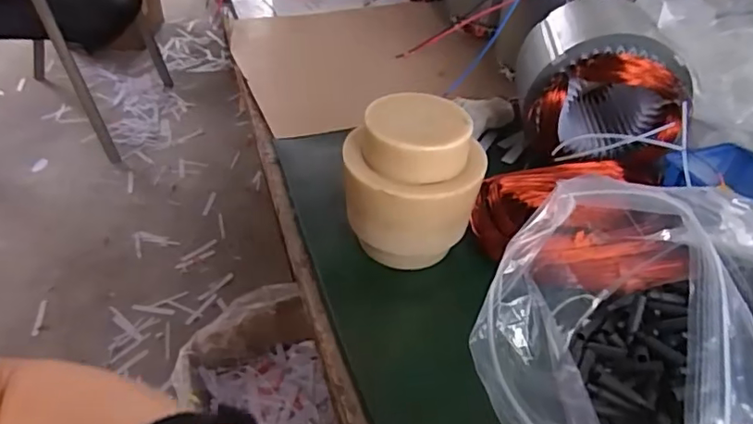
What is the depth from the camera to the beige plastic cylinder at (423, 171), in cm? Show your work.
Opposite edges: (414, 92), (414, 269)
Actual size across the line of sight ≈ 14.8 cm
Size in pixels = 269 - 92 = 177 px
Focal length ≈ 560 px
Distance from the camera = focal length * actual size / size in pixels = 560 * 14.8 / 177 = 46.8 cm
